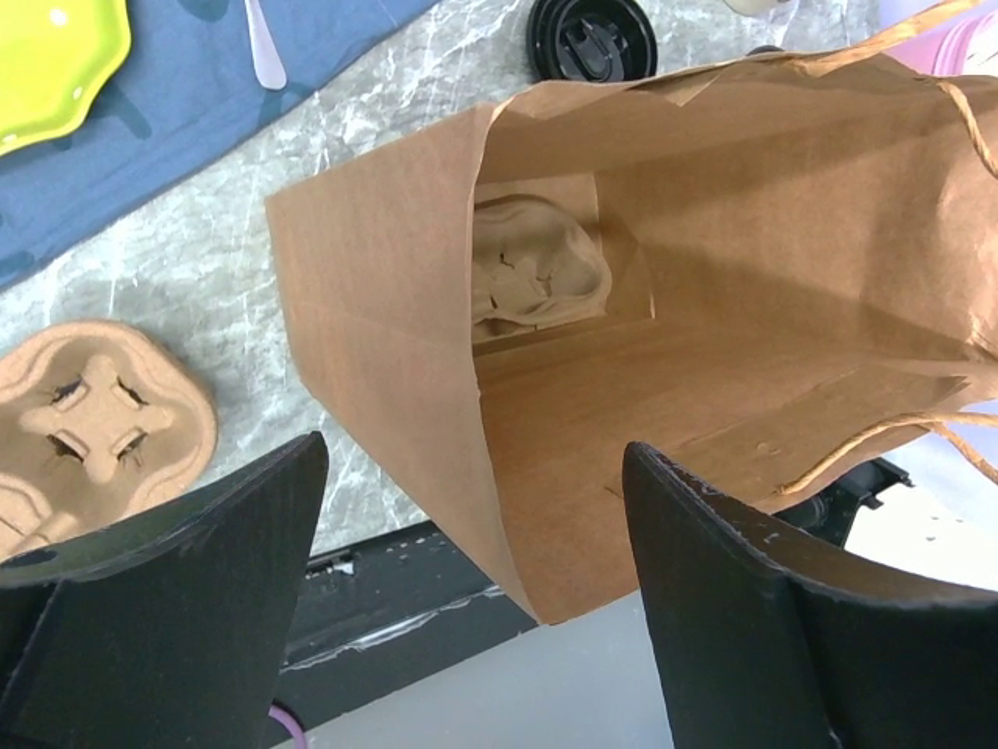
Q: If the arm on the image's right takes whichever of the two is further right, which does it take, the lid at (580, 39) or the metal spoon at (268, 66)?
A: The lid
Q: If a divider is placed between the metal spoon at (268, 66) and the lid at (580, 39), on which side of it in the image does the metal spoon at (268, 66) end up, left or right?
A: Left
